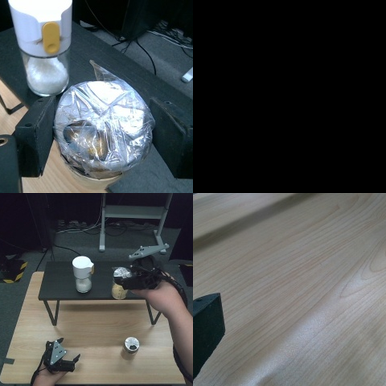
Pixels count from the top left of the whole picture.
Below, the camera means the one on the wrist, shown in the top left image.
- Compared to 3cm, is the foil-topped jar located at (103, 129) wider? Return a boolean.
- True
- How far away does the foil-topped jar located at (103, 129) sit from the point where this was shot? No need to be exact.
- Somewhere near 8cm.
